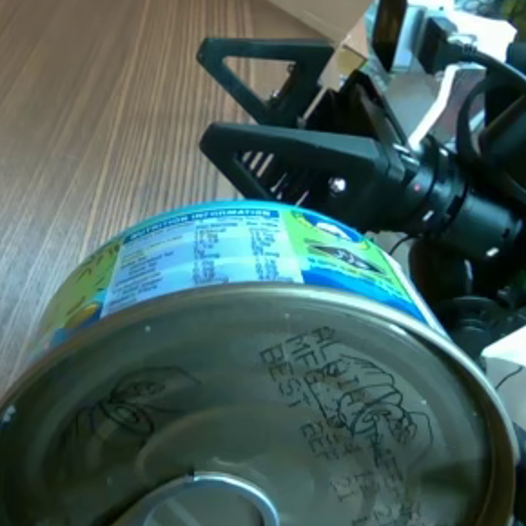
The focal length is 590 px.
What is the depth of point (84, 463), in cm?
7.5
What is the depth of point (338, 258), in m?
0.08
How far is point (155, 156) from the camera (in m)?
0.52
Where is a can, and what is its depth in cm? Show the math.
Pixel: (245, 369)
Opposite edges: (13, 388), (490, 388)
Apparent span = 490 - 13 = 477 px
Real span ≈ 5.9 cm
Distance = focal length × real span / apparent span = 590 × 5.9 / 477 = 7.3 cm
